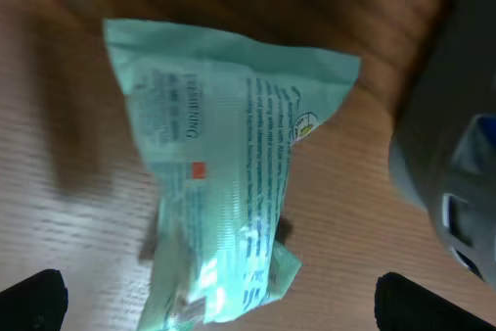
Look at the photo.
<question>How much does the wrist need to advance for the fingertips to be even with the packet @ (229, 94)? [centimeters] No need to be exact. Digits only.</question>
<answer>3</answer>
